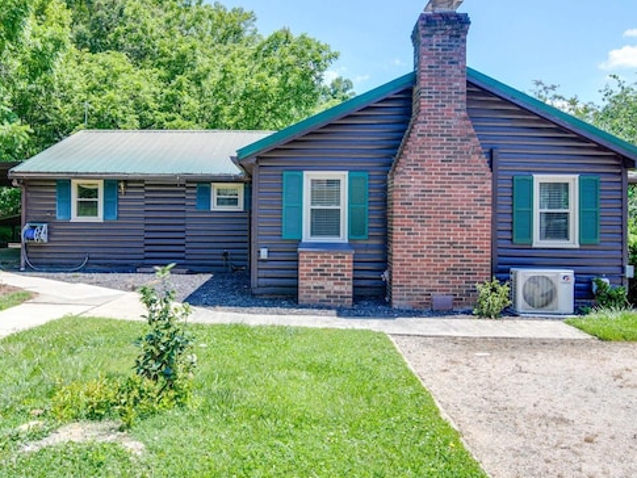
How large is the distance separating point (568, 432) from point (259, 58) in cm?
2490

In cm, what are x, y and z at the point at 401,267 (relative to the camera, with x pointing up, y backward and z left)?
(-48, -871, -141)

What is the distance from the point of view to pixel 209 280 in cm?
1159

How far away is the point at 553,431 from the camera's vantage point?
3980mm

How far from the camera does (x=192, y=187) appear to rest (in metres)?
13.1

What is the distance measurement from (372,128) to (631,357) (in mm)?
5358

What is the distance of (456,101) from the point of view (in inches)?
337

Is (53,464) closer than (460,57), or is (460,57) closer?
(53,464)

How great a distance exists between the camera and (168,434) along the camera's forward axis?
134 inches

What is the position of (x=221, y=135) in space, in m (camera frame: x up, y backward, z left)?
(3.31, -15.75, 3.12)

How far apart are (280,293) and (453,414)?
550 centimetres

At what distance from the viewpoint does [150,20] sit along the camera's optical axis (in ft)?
86.2

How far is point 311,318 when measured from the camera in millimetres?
7844

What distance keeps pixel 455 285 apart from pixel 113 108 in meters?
16.9

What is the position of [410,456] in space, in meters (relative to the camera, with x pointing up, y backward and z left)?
(-1.39, -3.30, -0.59)

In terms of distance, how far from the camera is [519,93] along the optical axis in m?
8.95

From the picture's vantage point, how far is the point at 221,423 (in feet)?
12.0

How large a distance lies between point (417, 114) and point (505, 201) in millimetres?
2313

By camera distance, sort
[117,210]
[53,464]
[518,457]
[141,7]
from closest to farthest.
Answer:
[53,464] → [518,457] → [117,210] → [141,7]

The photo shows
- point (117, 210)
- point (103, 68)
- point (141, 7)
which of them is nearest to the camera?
point (117, 210)

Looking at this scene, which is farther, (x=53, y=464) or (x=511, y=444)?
(x=511, y=444)

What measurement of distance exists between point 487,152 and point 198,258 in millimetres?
7726
